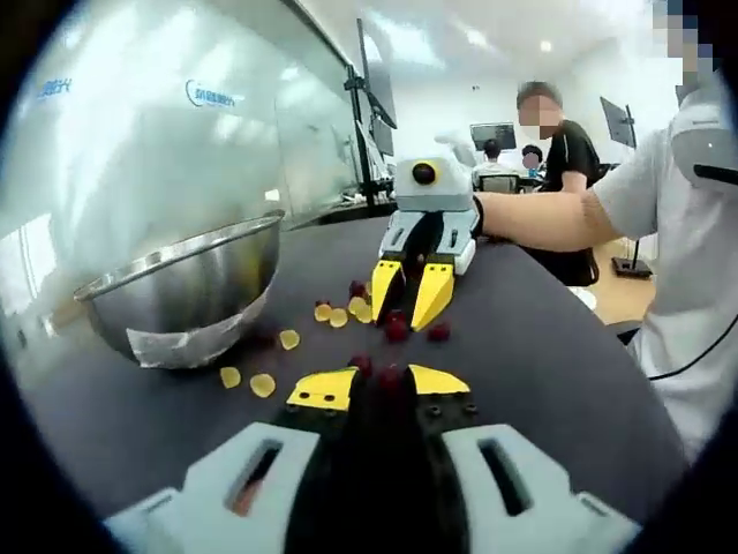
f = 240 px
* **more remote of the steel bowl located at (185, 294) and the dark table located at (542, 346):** The dark table
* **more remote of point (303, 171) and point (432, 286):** Point (303, 171)
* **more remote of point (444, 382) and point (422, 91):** Point (422, 91)
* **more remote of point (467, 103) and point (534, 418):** Point (467, 103)
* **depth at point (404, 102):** 307 centimeters
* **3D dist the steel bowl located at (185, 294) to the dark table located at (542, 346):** 22 centimeters
